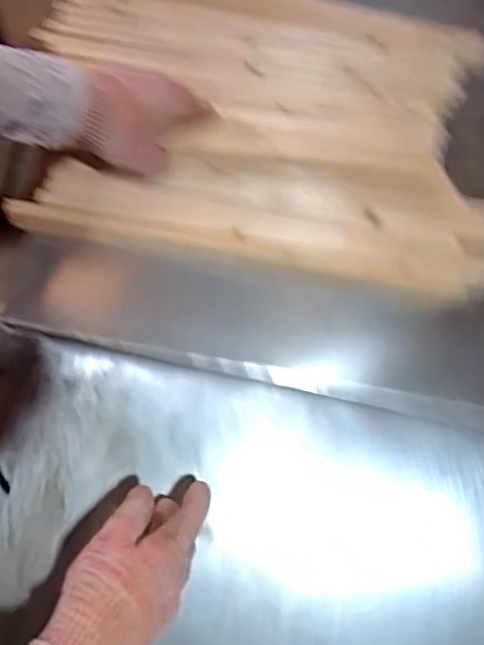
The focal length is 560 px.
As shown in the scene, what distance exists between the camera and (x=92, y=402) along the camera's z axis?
0.575 m

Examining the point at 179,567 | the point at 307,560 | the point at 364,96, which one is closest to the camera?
the point at 179,567

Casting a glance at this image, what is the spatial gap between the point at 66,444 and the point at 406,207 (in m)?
0.429

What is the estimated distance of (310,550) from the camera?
0.570 m

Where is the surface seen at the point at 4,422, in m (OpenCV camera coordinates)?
(-0.241, 0.100, 0.565)

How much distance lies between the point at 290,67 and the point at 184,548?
52.2 cm

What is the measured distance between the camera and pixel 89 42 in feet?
2.112

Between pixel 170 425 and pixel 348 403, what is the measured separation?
0.605 feet

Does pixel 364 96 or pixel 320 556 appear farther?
pixel 364 96

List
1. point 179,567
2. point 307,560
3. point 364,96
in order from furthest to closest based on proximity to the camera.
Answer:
point 364,96, point 307,560, point 179,567

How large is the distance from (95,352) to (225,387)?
14.1 cm

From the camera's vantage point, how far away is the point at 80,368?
0.577 meters

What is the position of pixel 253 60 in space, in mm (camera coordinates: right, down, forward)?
(13, -315, 649)

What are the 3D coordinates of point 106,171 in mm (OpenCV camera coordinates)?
(-150, -167, 600)

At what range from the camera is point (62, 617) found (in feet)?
1.335

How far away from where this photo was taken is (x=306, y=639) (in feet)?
1.829

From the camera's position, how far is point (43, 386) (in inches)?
22.45

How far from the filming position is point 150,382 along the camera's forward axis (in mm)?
584

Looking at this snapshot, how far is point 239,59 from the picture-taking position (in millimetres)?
650

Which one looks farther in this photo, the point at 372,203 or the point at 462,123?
the point at 462,123

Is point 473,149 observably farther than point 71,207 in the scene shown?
Yes

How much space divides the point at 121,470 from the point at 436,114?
527mm

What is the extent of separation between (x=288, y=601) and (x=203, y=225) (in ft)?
1.228
